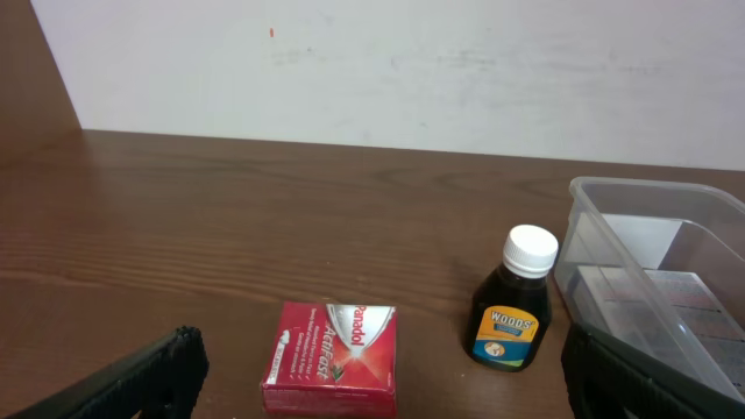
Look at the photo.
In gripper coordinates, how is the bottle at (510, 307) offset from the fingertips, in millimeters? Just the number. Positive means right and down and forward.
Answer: (89, 93, 123)
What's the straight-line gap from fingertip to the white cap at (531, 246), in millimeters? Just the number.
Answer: 165
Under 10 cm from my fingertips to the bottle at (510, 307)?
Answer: No
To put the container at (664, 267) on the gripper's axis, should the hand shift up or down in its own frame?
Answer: down
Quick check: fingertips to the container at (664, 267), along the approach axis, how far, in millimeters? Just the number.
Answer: 236
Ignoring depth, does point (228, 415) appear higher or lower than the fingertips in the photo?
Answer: Lower
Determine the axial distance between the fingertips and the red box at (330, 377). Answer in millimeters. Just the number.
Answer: 97
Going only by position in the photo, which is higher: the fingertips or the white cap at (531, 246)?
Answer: The white cap at (531, 246)
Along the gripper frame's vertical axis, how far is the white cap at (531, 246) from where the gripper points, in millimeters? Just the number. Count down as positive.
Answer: 48
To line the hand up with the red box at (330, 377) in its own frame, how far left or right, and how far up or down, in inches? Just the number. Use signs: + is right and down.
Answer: (-1, 5)
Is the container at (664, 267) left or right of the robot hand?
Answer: right
